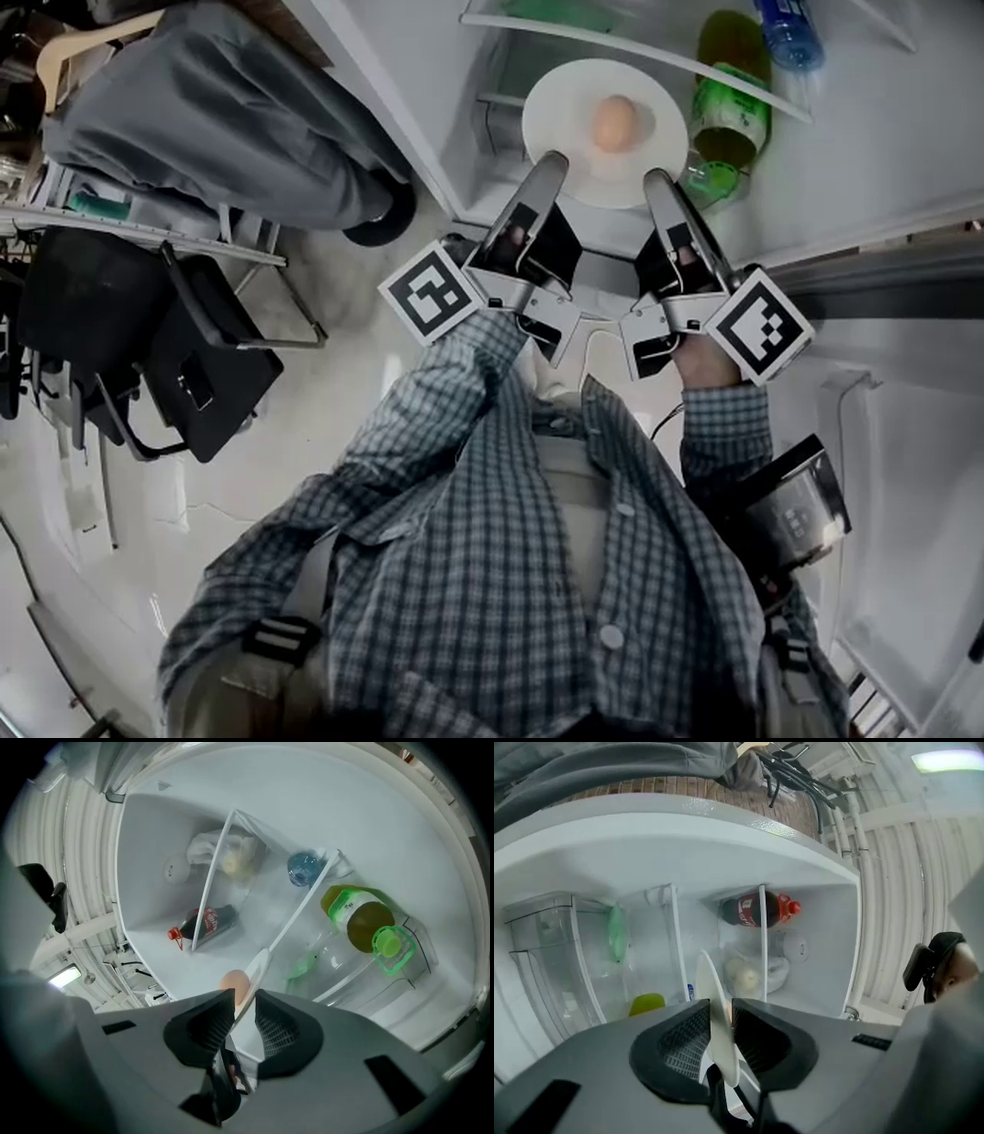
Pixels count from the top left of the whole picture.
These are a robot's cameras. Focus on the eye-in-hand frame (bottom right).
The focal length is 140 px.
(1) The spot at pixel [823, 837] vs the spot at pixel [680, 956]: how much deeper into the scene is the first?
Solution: ~99.1 centimeters
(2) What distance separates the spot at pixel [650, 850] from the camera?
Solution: ~9.3 centimeters
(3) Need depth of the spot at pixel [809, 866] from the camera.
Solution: ~18.6 centimeters
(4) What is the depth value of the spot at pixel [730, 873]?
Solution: ~20.5 centimeters
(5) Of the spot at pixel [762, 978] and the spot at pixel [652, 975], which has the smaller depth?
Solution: The spot at pixel [762, 978]
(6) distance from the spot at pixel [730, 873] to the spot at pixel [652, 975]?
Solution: ~45.6 centimeters
